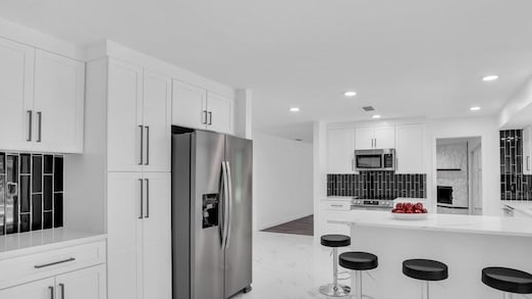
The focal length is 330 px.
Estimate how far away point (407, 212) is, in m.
3.328
